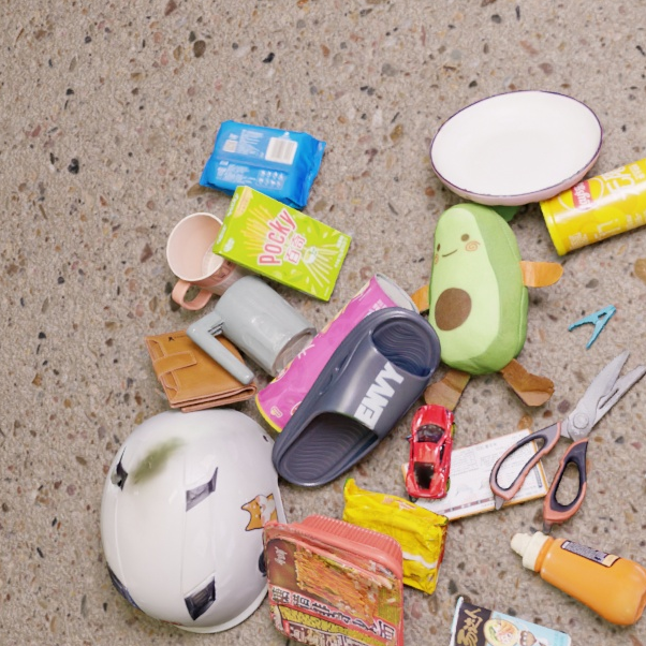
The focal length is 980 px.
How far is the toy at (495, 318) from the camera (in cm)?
109.9
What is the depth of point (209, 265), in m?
1.174
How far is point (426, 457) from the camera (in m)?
1.079
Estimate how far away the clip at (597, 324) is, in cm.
109.2
